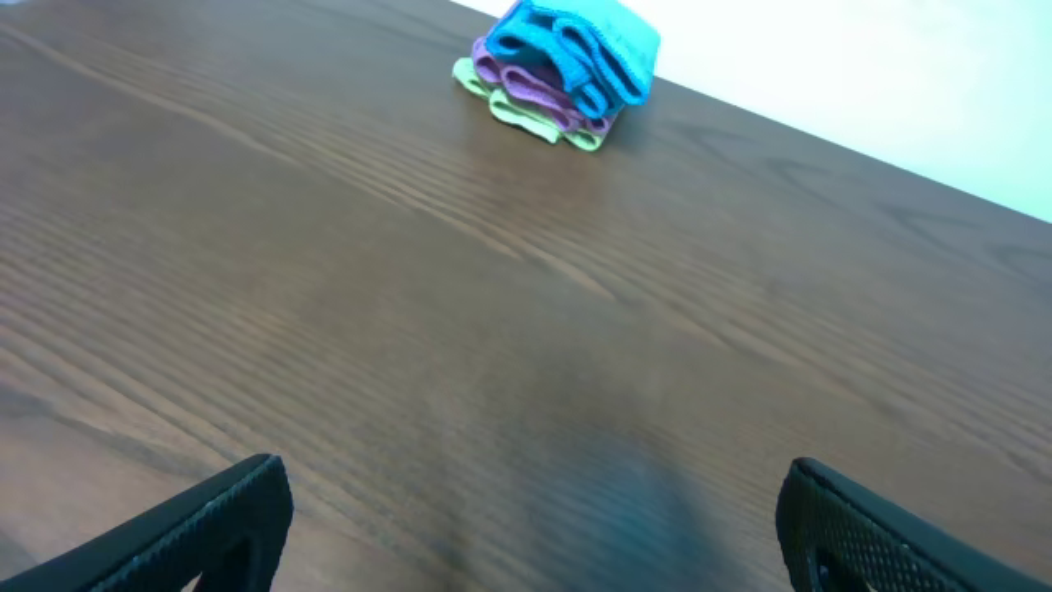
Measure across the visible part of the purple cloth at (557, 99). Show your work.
True size ≈ 12.2 cm
Edge pixels: (474, 47), (606, 130)
Apparent size = √((606 − 474)² + (130 − 47)²) = 156 px
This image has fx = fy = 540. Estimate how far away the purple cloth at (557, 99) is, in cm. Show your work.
Depth = focal length × true size / apparent size = 540 × 12.2 / 156 = 42.2 cm
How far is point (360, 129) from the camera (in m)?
0.393
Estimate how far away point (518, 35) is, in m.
0.361
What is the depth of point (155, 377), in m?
0.233
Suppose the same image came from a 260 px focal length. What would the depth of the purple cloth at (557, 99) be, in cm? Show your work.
Depth = focal length × true size / apparent size = 260 × 12.2 / 156 = 20.3 cm
